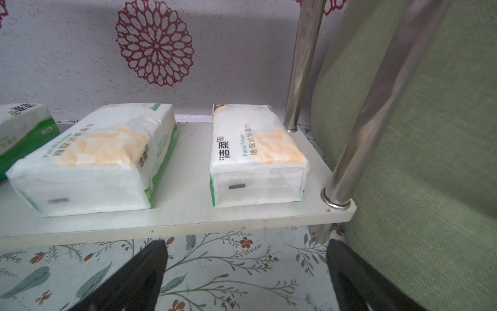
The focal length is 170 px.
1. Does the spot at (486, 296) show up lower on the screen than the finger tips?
Yes.
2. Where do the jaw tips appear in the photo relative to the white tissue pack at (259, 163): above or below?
The jaw tips appear below the white tissue pack at (259, 163) in the photo.
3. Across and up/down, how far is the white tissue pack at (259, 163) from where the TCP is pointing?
That's 0.010 metres right and 0.014 metres up.
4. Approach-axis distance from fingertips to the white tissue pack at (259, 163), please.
Something like 0.067 metres.
